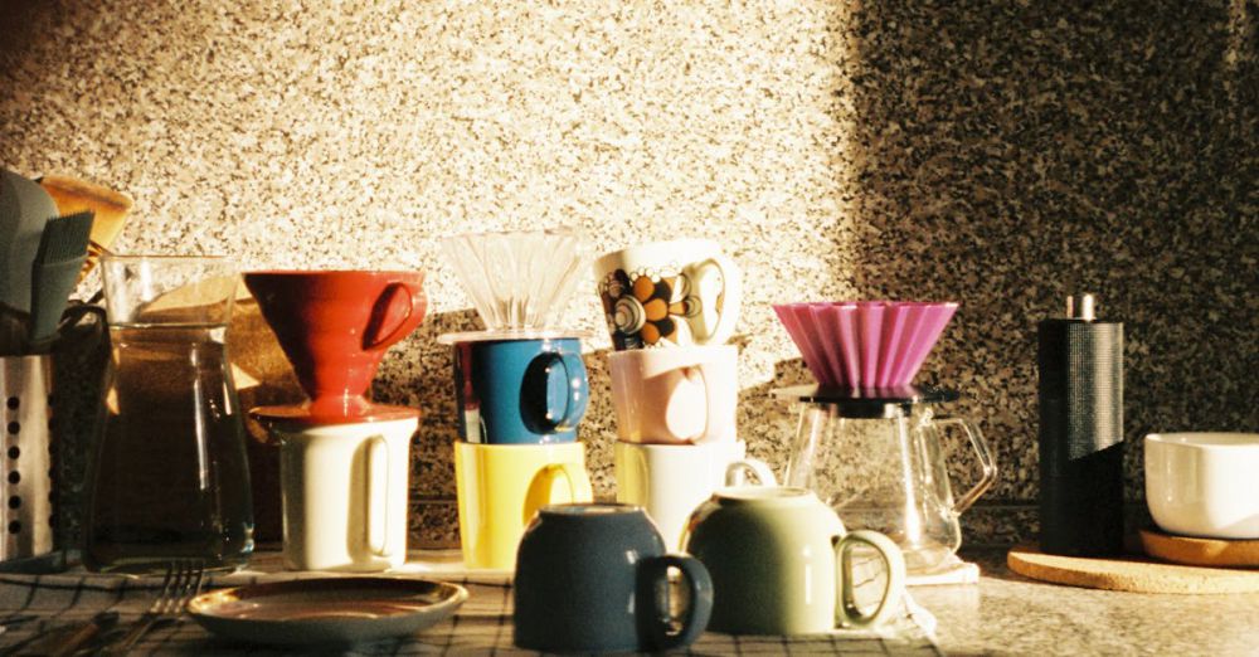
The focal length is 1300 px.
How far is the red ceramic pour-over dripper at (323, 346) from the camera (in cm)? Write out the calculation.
Edges: (242, 280), (424, 280)
Actual size ~ 14.6 cm
Size in the image = 424 - 242 = 182 px
Distance from the camera = focal length * actual size / size in the image = 1300 * 14.6 / 182 = 104.3 cm
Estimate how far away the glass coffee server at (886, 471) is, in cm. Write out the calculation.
Edges: (785, 477), (998, 477)
Actual size ~ 17.7 cm
Size in the image = 998 - 785 = 213 px
Distance from the camera = focal length * actual size / size in the image = 1300 * 17.7 / 213 = 108.0 cm
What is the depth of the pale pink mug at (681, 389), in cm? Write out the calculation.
Edges: (611, 394), (738, 394)
Actual size ~ 10.2 cm
Size in the image = 738 - 611 = 127 px
Distance from the camera = focal length * actual size / size in the image = 1300 * 10.2 / 127 = 104.4 cm
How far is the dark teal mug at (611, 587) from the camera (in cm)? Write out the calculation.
Edges: (513, 578), (711, 578)
Actual size ~ 12.0 cm
Size in the image = 711 - 513 = 198 px
Distance from the camera = focal length * actual size / size in the image = 1300 * 12.0 / 198 = 78.8 cm
